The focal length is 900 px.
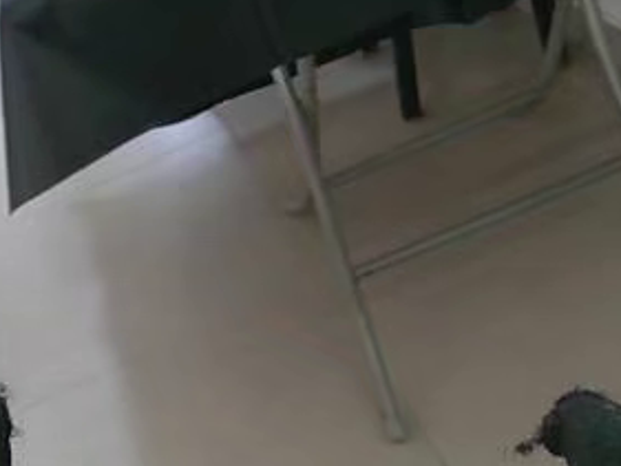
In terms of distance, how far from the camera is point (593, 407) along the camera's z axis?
10.3 centimetres

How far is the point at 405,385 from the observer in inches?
43.35

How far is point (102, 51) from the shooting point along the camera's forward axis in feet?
1.750

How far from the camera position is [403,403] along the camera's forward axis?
1077 mm

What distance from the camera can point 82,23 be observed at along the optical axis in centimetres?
52.5

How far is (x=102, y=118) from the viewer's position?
21.16 inches

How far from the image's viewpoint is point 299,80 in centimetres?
106.6

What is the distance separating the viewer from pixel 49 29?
20.58 inches
